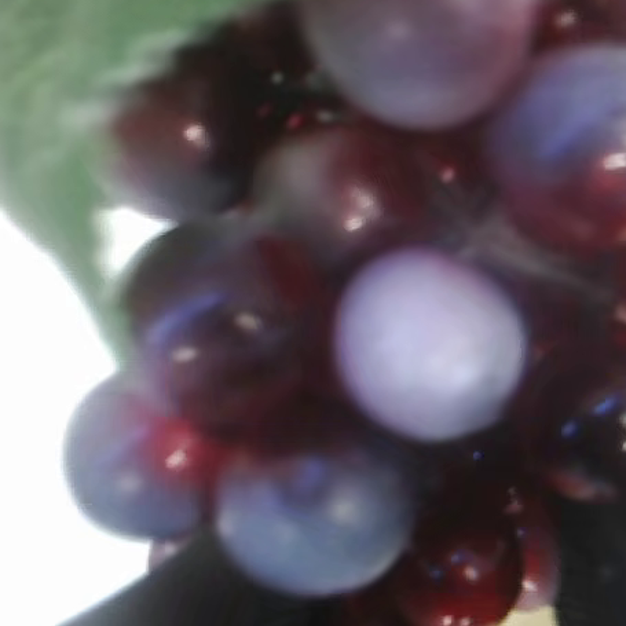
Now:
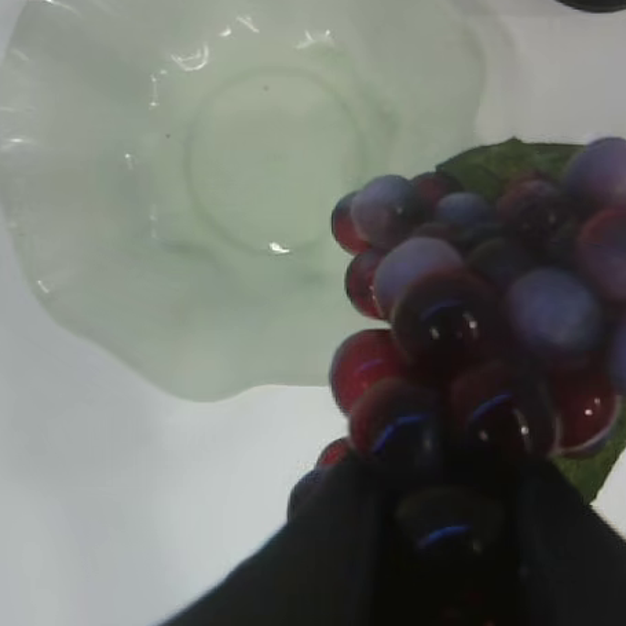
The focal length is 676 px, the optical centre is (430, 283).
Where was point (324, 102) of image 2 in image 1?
out of view
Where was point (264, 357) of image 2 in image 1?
out of view
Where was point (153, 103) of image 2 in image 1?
out of view
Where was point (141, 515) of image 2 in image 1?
out of view
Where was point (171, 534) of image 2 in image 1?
out of view
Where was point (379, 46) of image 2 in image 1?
out of view
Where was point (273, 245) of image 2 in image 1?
out of view
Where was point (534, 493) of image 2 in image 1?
on the gripper
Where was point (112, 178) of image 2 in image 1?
out of view
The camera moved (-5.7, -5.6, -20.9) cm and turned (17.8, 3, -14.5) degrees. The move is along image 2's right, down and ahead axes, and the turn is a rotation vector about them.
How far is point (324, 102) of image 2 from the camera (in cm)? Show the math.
In image 1: out of view, so can't triangulate
Depth ≈ 33.0 cm
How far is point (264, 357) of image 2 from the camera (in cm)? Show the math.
In image 1: out of view, so can't triangulate
Depth ≈ 31.0 cm
